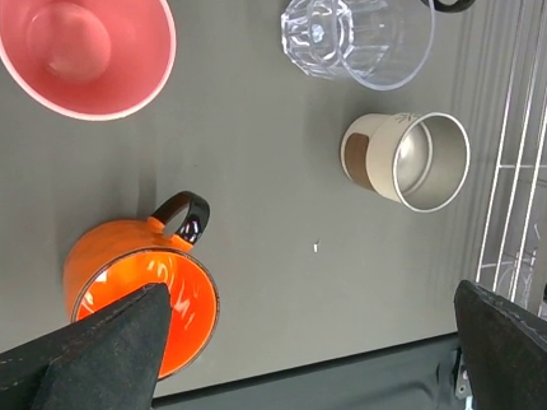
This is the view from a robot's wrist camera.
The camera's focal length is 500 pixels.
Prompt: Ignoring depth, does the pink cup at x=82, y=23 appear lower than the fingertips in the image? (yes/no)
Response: no

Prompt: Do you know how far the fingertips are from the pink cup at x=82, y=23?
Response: 26.3 centimetres

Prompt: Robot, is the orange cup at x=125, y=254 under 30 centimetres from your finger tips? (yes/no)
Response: yes

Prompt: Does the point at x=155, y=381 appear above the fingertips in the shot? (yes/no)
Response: no

